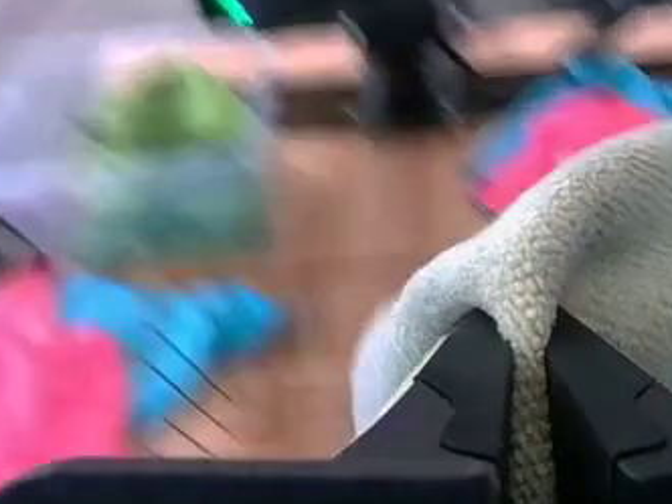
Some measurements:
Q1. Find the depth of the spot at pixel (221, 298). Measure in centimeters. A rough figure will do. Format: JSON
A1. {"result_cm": 61}

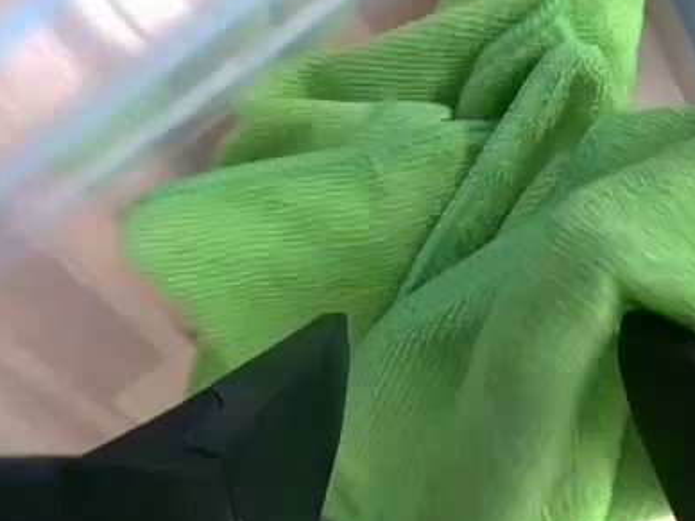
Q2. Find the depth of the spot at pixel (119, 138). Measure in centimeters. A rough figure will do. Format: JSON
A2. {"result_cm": 21}

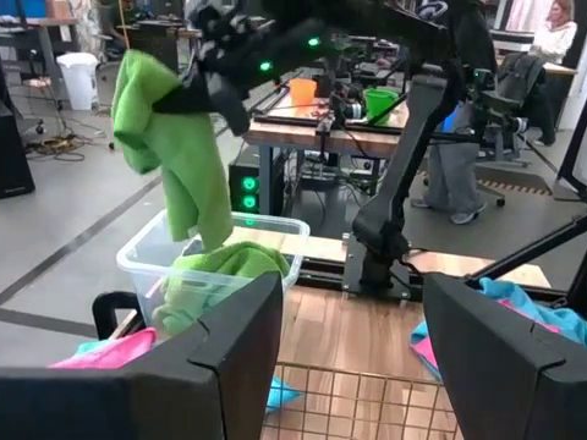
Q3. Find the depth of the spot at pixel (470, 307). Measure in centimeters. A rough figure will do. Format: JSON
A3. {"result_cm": 8}

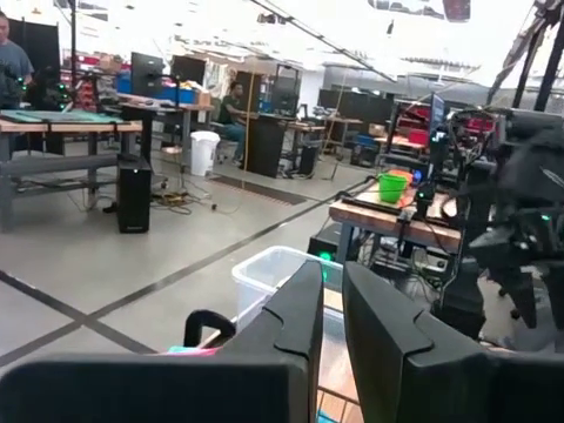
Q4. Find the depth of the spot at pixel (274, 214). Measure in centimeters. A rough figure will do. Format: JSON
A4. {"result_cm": 459}

